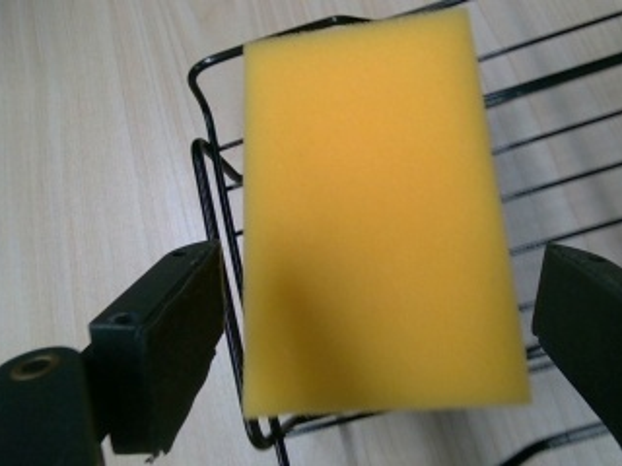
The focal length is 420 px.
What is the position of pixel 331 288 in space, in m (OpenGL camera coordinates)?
(0.005, -0.013, -0.100)

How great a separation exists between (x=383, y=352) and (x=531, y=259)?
0.323 feet

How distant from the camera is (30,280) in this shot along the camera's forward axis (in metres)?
0.210

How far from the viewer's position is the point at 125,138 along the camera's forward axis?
0.218 m

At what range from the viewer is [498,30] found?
187 millimetres

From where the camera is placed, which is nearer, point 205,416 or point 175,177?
point 205,416

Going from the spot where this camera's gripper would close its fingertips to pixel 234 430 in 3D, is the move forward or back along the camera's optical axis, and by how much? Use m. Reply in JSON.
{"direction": "forward", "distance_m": 0.060}

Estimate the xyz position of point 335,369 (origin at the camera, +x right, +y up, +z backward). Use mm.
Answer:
(6, -31, -95)

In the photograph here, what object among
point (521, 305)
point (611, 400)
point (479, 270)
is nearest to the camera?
point (611, 400)

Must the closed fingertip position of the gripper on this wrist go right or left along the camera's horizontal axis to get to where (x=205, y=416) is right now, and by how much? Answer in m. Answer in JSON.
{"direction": "left", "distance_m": 0.059}

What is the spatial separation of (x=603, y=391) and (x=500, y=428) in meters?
0.093

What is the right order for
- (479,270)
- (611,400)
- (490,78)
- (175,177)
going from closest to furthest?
(611,400), (479,270), (490,78), (175,177)

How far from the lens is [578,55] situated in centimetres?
17.6

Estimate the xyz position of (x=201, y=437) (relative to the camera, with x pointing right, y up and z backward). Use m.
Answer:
(-0.044, -0.083, -0.174)

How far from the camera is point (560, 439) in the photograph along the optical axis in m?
0.144

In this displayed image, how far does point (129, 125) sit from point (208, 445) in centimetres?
15.7

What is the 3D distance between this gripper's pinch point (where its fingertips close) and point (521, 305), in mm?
82

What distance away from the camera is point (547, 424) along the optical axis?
0.479 feet

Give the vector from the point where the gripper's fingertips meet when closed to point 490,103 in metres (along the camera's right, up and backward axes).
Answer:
(0.062, 0.063, -0.067)

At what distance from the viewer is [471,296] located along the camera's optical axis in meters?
0.093

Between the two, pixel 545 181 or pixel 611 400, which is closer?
pixel 611 400

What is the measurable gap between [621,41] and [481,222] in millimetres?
146

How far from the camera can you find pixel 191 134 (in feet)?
0.690

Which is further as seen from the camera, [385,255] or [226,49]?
[226,49]

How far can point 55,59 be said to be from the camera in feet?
0.795

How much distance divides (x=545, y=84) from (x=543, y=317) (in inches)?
5.33

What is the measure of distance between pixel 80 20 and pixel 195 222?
14.7 cm
